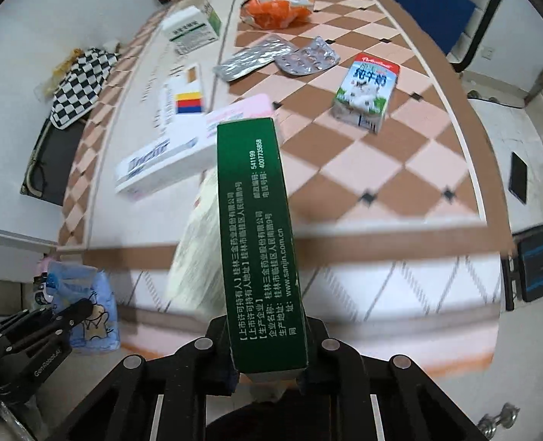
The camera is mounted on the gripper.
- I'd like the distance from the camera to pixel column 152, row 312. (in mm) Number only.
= 221
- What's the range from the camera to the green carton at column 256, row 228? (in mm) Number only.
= 75
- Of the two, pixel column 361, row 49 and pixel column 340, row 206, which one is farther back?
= pixel column 361, row 49
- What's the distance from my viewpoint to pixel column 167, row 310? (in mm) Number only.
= 216
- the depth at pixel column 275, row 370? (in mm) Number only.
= 62
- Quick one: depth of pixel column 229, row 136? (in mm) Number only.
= 86
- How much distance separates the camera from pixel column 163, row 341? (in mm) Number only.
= 210
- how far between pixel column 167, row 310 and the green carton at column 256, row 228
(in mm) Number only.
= 198
